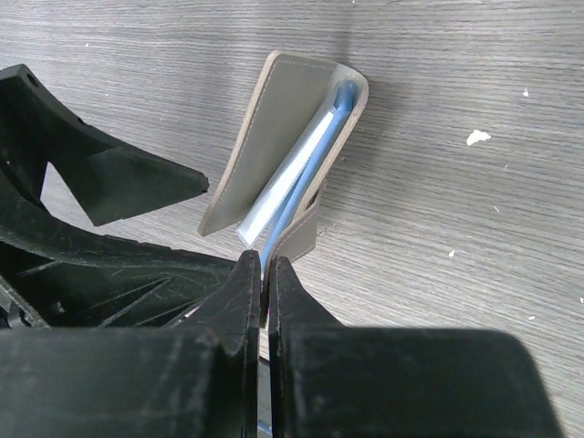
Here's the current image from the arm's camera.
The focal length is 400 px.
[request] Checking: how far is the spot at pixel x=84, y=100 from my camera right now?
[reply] ~0.348 meters
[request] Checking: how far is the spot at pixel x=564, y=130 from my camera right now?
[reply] ~0.182 meters
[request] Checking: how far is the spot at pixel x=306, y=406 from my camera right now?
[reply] ~0.032 meters
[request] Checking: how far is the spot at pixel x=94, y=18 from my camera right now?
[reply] ~0.317 meters
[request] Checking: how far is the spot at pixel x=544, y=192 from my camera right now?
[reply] ~0.191 meters
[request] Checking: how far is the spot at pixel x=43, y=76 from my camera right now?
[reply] ~0.371 meters
